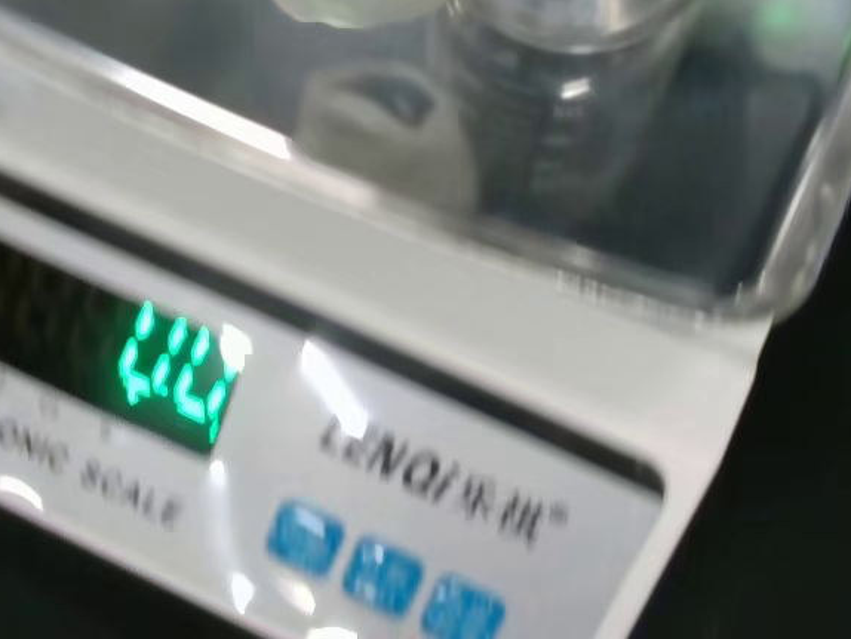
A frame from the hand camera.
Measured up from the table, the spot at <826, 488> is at 0.0 cm.
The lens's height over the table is 20.8 cm.
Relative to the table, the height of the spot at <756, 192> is 7.0 cm.
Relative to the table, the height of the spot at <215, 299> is 4.9 cm.
